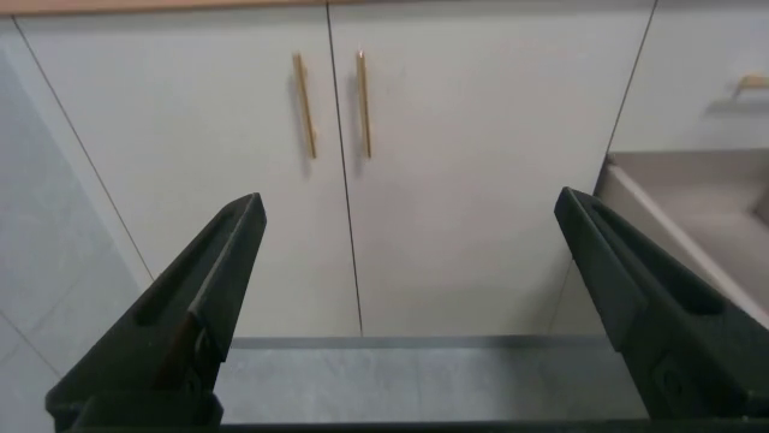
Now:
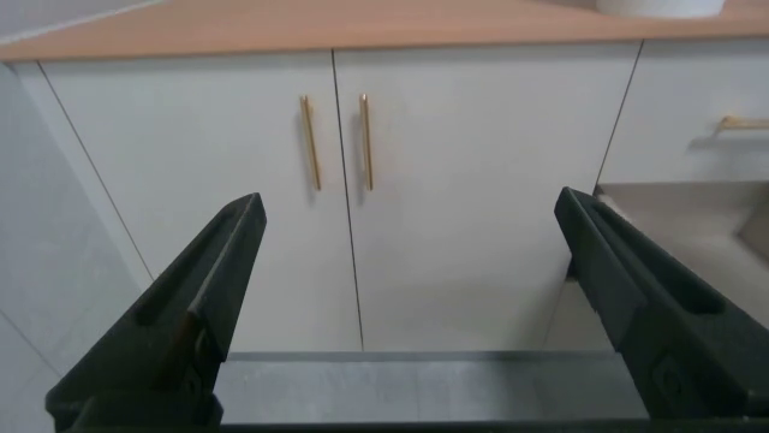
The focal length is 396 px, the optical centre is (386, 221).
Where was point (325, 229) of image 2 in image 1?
[321, 203]
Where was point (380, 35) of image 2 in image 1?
out of view
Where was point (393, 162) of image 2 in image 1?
[392, 129]
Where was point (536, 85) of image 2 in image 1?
[544, 43]
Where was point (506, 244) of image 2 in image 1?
[511, 220]
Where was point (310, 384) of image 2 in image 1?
[308, 371]
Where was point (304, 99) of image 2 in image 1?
[297, 56]
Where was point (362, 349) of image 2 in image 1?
[361, 334]
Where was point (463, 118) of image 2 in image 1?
[466, 80]
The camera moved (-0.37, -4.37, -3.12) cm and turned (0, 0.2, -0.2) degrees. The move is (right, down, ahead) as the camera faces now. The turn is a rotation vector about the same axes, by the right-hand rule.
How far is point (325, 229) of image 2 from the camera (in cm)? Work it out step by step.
Match in image 1: (321, 203)
Lens distortion: small
With the camera's turn undone = (321, 203) rotated by (0, -0.2, 0.2) degrees = (320, 203)
Shift in y = 203 - 229 = -26 px
Pixels from centre = 203 - 221 = -18 px
Depth = (focal length * move down - pixels from centre * move ahead) / shift = (396 * (-4.37) - (-18) * (-3.12)) / (-26) = (-1730.52 - 56.16) / (-26) = -1786.68 / (-26) = 68.7 cm
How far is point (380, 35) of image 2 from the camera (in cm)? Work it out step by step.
Match in image 1: out of view, so can't triangulate
Depth ~ 49.3 cm
